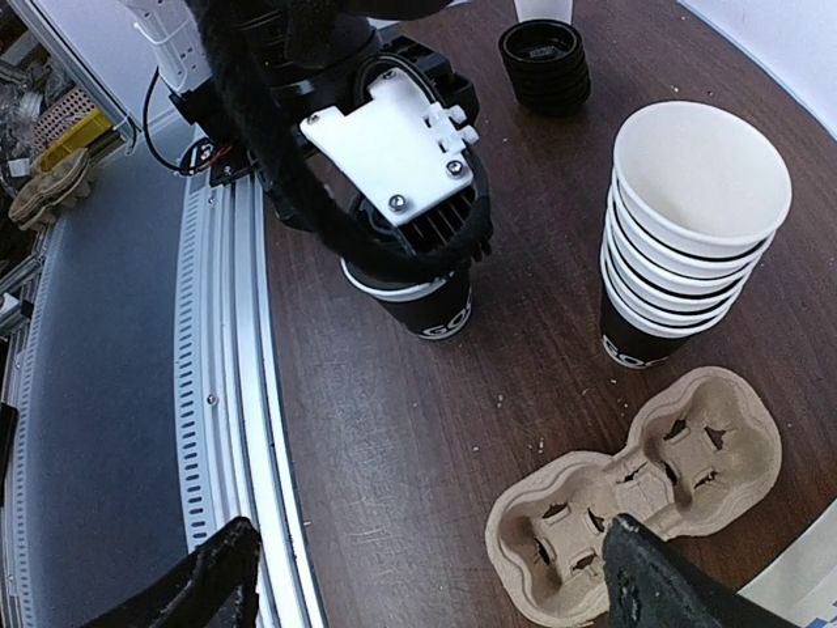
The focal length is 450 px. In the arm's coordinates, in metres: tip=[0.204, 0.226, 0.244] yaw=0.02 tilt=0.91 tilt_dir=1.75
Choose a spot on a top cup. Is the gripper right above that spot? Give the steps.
Top cup: at (704, 182)
Where the gripper would land: (494, 532)
Offset right in the image ≈ 0.121 m
Offset up in the image ≈ 0.135 m
Image right, in the arm's axes = (cos(yaw), sin(yaw)) = (cos(0.02), sin(0.02)) = (1.000, 0.020)
Image up, in the arm's axes = (-sin(yaw), cos(yaw)) = (-0.020, 1.000)
Move = offset right × image right + offset up × image up = 0.121 × (1.000, 0.020) + 0.135 × (-0.020, 1.000) = (0.118, 0.137) m
Goal = tip + move = (0.204, 0.226) + (0.118, 0.137) = (0.322, 0.363) m
Length of the move = √(0.118² + 0.137²) = 0.181 m
Lined up (within 0.02 m)? 0.181 ≥ 0.02, so no
